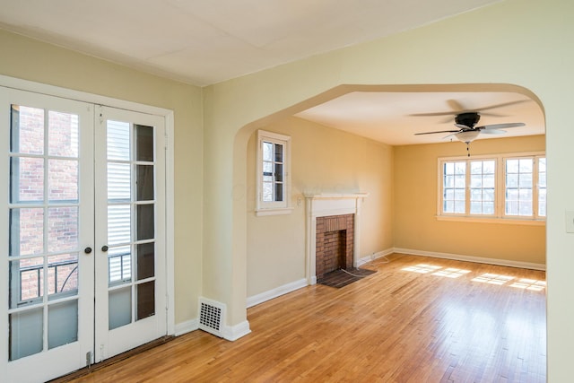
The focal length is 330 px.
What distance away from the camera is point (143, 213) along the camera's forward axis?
10.5ft

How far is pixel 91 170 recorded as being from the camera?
2818 millimetres

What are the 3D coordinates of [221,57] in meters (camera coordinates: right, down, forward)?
(-0.58, -1.17, 2.85)

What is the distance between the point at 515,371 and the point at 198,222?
3277 millimetres

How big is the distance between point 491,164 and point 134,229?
6.85 m

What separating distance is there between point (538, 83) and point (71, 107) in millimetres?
3322

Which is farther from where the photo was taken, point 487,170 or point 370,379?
point 487,170

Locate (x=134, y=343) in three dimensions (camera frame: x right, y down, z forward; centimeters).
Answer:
(-145, 145, 311)

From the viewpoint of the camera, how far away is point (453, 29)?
212cm

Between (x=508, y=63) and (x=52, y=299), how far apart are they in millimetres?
3674

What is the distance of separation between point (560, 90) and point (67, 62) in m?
3.45

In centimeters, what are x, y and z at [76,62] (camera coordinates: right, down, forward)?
(-176, -108, 272)

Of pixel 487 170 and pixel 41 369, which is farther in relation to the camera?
pixel 487 170

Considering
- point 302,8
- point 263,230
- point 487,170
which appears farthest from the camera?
point 487,170

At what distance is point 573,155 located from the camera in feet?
5.72

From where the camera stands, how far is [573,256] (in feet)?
5.76

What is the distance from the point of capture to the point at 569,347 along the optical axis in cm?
177

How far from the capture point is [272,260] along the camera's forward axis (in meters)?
4.59

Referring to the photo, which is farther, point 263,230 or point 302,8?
point 263,230

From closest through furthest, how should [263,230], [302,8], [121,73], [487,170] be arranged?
[302,8] → [121,73] → [263,230] → [487,170]

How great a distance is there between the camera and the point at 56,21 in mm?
2217

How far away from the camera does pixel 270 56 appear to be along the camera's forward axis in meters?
2.81

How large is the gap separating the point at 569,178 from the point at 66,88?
3.53 metres
